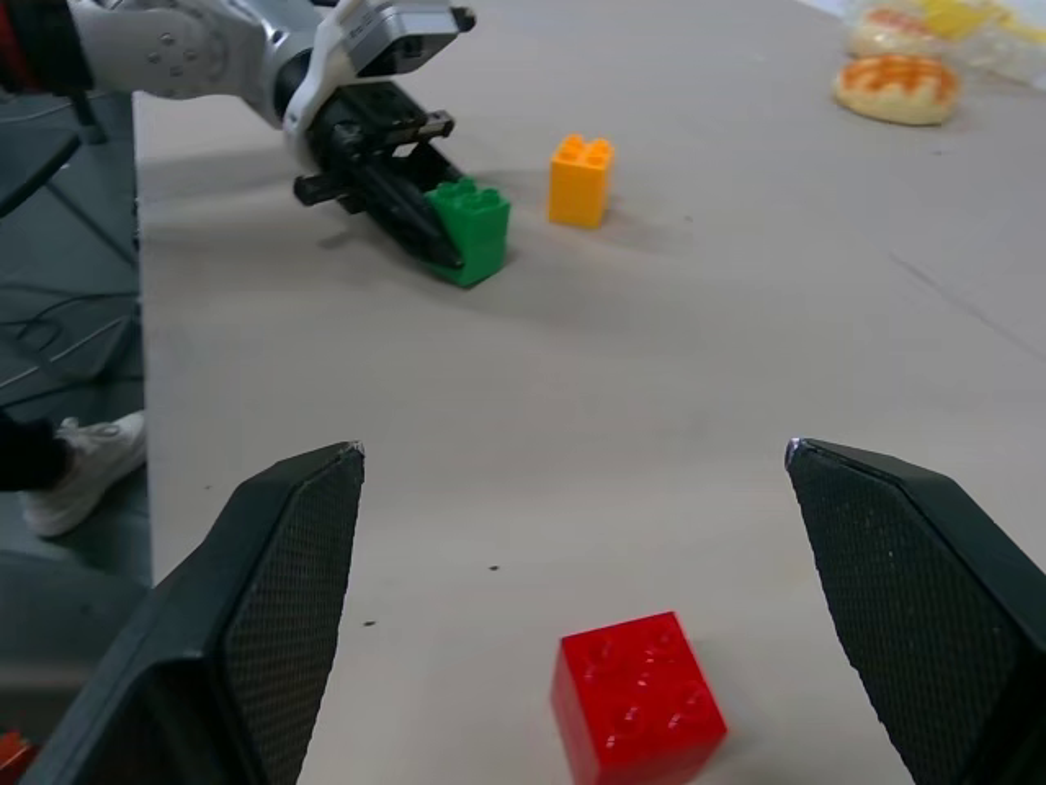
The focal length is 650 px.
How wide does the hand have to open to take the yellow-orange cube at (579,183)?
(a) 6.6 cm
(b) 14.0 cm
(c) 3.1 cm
c
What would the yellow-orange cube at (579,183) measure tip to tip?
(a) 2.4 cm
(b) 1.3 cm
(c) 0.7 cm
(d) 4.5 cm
d
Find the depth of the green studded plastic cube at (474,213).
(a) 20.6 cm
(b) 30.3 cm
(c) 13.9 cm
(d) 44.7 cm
b
